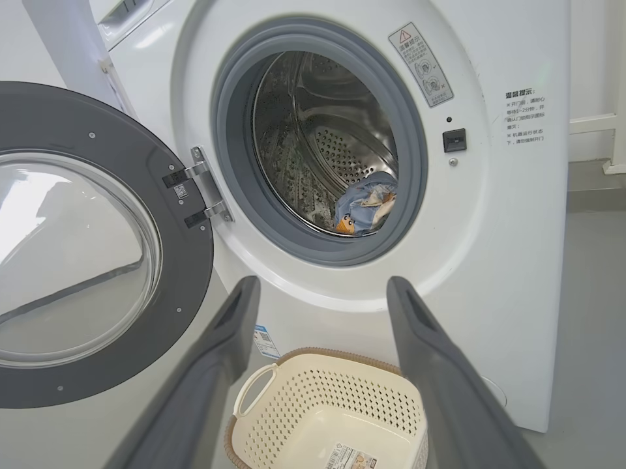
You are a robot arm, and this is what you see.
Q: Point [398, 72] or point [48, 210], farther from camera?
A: point [48, 210]
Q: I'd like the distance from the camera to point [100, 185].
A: 41.4 centimeters
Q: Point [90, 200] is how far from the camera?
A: 41.2 centimeters
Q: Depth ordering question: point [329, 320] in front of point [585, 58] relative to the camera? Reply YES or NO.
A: YES
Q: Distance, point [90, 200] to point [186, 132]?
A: 17.4 centimeters
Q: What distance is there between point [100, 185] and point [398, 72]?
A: 38.9 centimeters
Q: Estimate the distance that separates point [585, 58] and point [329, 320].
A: 95.0 centimeters
